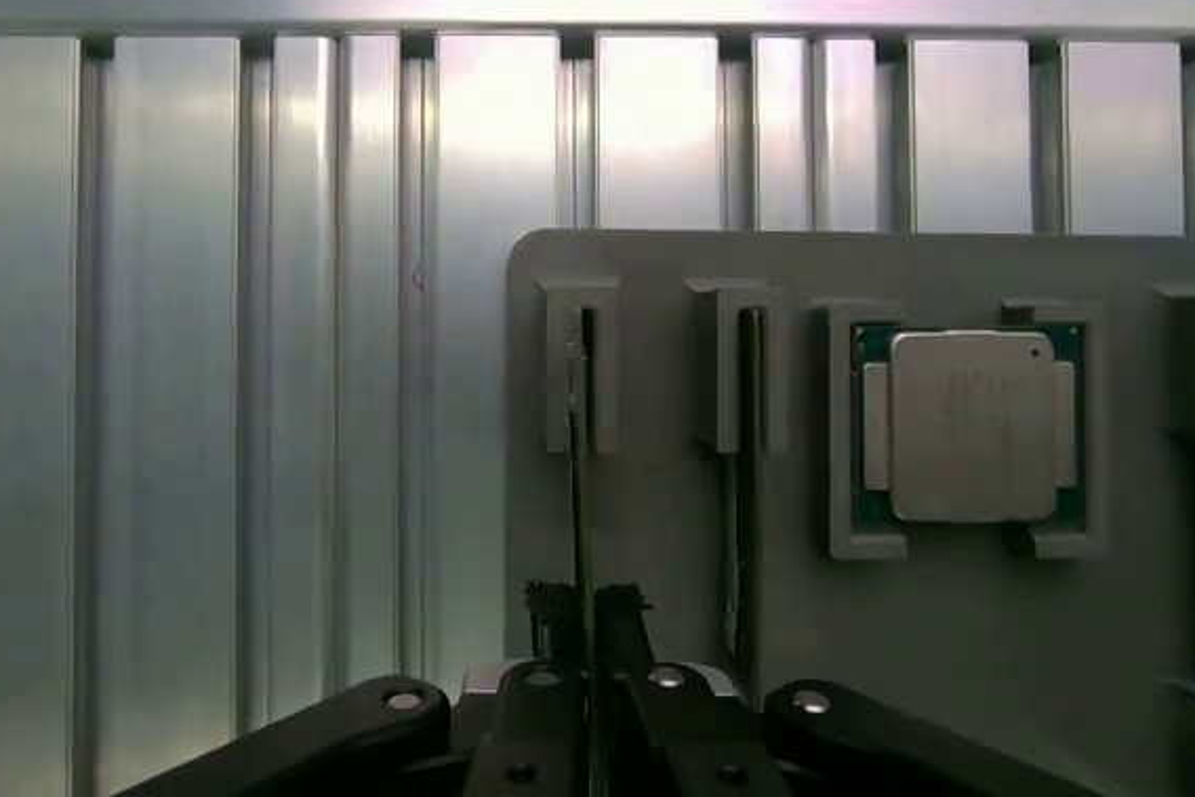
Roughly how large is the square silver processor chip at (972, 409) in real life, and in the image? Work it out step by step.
Actual size ≈ 4.3 cm
Edges: (971, 330), (975, 522)
Apparent size = √((975 - 971)² + (522 - 330)²) = 192 px
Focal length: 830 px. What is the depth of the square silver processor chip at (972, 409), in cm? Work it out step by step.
Depth = focal length · actual size / apparent size = 830 · 4.3 / 192 = 18.6 cm
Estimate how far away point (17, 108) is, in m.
0.20
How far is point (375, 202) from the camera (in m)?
0.20
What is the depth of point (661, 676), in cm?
11.0
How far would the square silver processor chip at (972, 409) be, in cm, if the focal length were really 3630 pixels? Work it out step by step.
Depth = focal length · actual size / apparent size = 3630 · 4.3 / 192 = 81.3 cm
